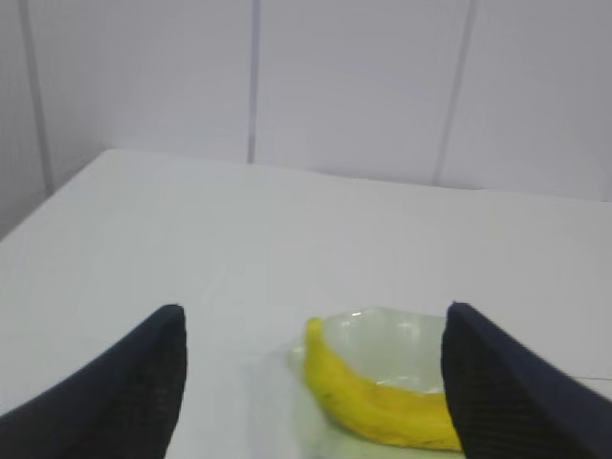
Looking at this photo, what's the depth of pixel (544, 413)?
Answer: 74 millimeters
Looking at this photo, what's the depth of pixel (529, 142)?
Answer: 799 millimeters
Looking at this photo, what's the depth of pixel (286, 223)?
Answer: 674 millimeters
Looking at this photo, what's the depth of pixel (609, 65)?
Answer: 742 millimeters
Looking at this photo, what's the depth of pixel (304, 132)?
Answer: 769 millimeters
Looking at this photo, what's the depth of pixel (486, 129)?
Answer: 782 millimeters
